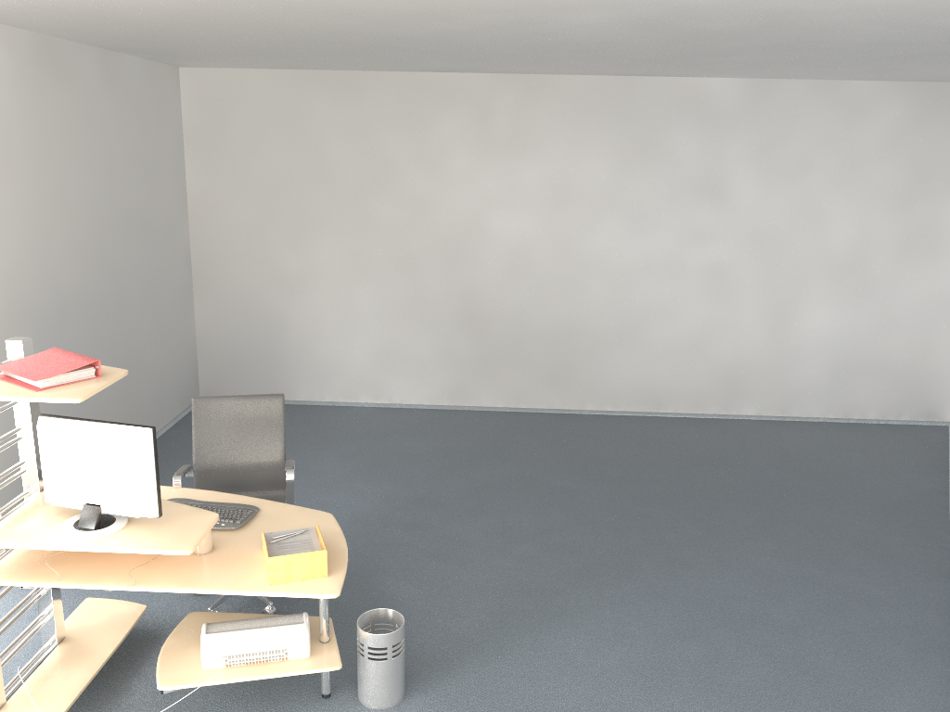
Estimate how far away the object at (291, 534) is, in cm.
341.5
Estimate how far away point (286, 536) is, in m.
3.38
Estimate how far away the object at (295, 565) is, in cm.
333.2
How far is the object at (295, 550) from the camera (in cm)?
331.8
